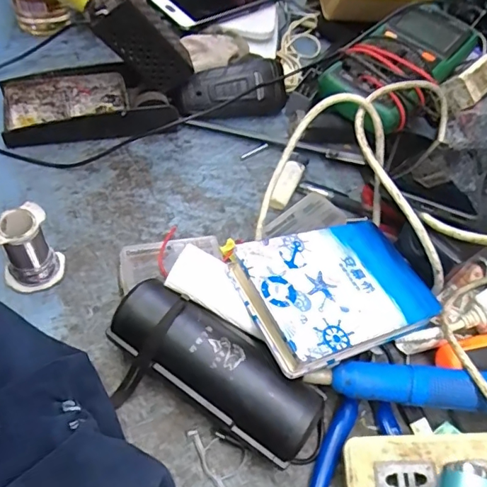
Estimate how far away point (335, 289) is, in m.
0.352
